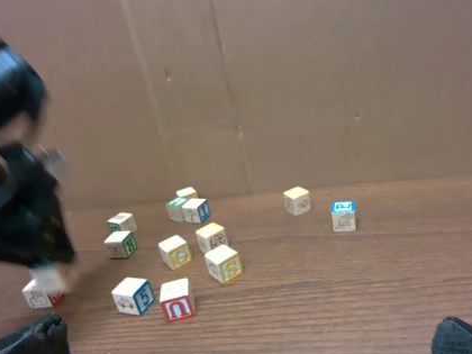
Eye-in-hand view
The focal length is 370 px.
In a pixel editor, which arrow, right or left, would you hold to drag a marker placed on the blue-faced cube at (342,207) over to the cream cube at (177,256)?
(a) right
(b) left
b
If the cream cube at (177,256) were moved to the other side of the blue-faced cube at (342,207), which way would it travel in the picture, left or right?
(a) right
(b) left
a
